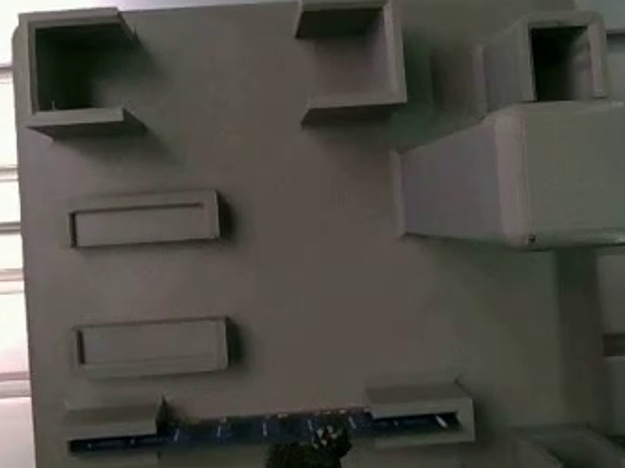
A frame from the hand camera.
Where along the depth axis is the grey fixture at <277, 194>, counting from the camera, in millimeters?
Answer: Around 278 millimeters
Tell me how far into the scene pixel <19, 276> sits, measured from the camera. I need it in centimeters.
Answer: Around 27.9 centimeters
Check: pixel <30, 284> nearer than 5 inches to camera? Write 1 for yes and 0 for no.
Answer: 0
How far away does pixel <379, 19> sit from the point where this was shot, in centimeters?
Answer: Around 25.1 centimeters
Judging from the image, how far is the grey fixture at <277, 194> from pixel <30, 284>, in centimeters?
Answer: Around 9.8 centimeters
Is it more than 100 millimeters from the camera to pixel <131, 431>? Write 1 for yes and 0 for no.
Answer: 1
